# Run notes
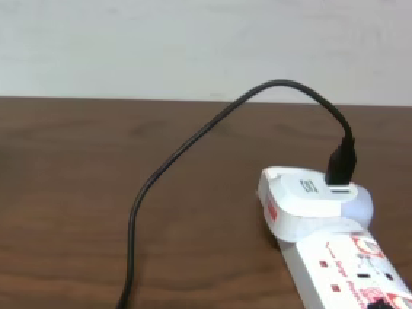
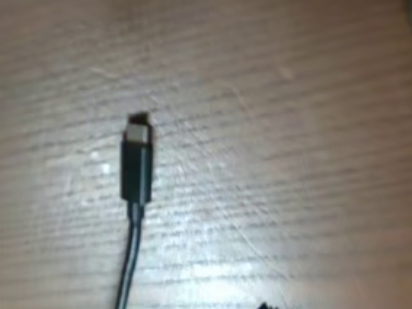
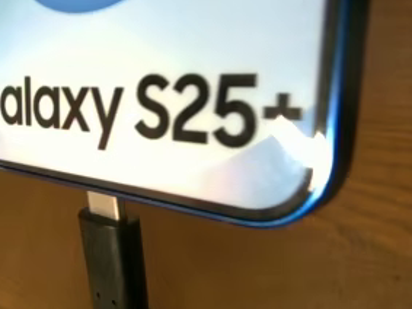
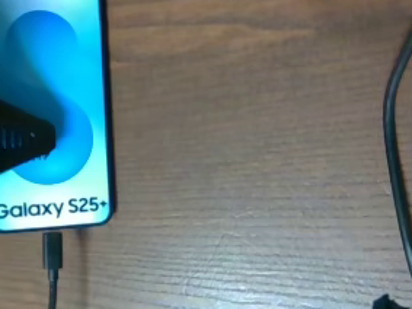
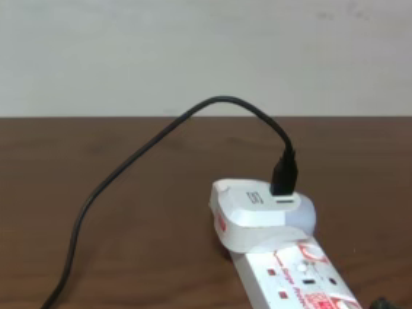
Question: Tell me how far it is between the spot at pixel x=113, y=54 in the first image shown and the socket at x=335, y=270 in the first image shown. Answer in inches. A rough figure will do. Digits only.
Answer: 15

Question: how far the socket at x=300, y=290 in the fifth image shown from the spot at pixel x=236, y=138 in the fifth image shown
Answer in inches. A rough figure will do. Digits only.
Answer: 11

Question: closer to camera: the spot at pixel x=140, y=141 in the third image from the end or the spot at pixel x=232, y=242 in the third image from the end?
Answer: spot at pixel x=140, y=141 in the third image from the end

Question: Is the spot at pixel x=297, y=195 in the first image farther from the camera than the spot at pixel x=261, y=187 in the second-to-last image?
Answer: Yep.

